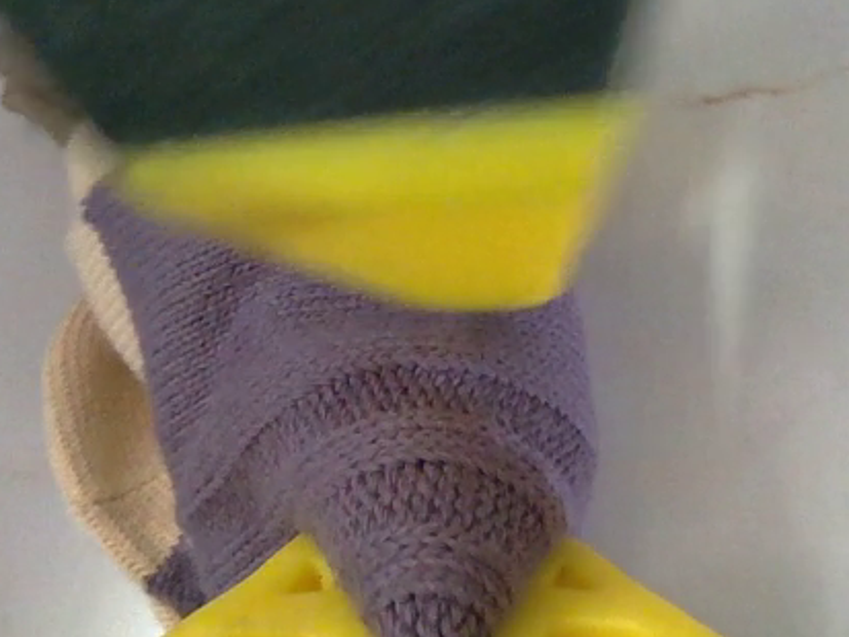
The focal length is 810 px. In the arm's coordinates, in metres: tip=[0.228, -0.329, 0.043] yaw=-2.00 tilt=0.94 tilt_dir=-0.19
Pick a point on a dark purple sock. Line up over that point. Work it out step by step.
Dark purple sock: pixel (391, 399)
Spot straight below the gripper: (444, 595)
Error right in the picture ≈ 0.003 m
Error up in the picture ≈ 0.016 m
Picture right, in the arm's axes = (cos(yaw), sin(yaw)) = (cos(-2.00), sin(-2.00)) = (-0.416, -0.909)
Picture up, in the arm's axes = (-sin(yaw), cos(yaw)) = (0.909, -0.416)
Move = error right × picture right + error up × picture up = 0.003 × (-0.416, -0.909) + 0.016 × (0.909, -0.416) = (0.013, -0.009) m
Target = tip + move = (0.228, -0.329) + (0.013, -0.009) = (0.241, -0.338) m
Length of the move = √(0.013² + (-0.009)²) = 0.016 m
Lined up before the move (within 0.02 m)? 0.016 < 0.02, so yes
